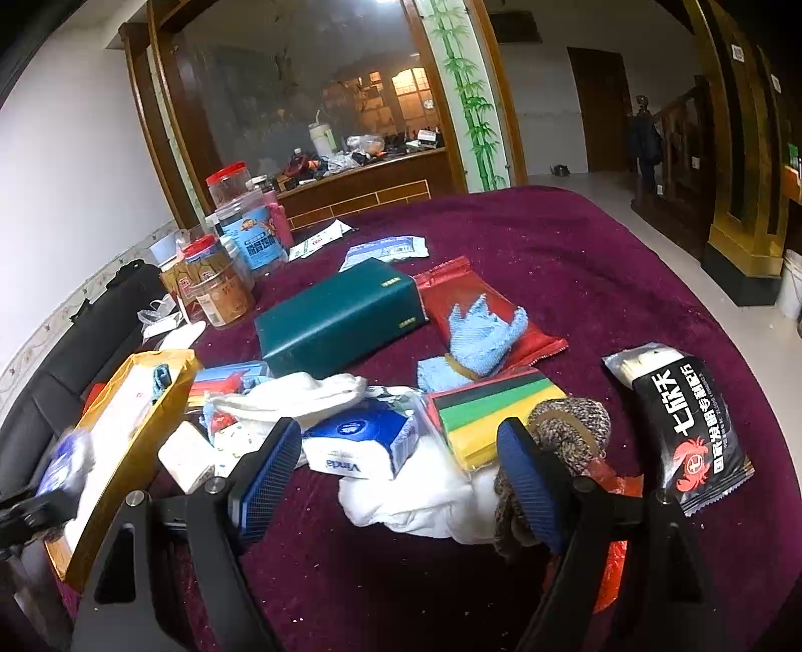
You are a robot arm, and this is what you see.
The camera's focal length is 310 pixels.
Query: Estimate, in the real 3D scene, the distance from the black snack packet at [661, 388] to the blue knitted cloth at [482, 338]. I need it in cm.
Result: 11.5 centimeters
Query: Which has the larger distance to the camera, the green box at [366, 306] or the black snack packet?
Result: the green box
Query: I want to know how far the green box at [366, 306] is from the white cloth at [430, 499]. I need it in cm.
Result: 16.1 centimeters
